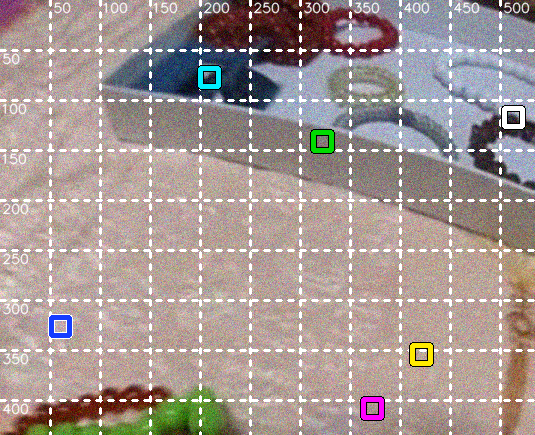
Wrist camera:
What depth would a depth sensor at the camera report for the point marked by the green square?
18.2 cm, roughly.

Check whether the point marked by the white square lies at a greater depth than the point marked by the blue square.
Yep

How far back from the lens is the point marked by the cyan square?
24.0 cm, roughly.

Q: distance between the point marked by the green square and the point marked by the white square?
The distance is about 12.2 cm.

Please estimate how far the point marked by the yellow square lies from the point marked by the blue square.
Roughly 12.4 cm in a straight line.

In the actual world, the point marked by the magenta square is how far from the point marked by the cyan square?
It comes to 18.2 cm.

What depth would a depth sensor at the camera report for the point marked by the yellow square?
Around 14.0 cm.

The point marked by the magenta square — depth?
The depth is 12.8 cm.

